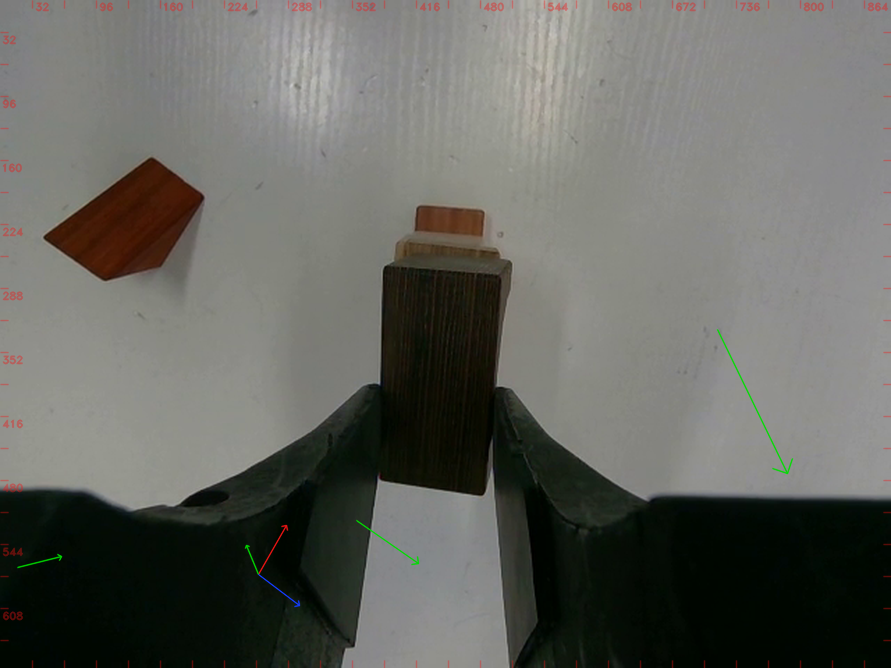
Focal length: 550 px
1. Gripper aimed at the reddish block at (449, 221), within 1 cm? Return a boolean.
False
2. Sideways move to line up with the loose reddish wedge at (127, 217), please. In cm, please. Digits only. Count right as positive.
-13.5
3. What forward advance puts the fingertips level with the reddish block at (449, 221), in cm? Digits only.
11.1
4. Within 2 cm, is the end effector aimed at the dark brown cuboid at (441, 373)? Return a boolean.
True
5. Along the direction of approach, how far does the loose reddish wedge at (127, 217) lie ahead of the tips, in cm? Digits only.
10.2
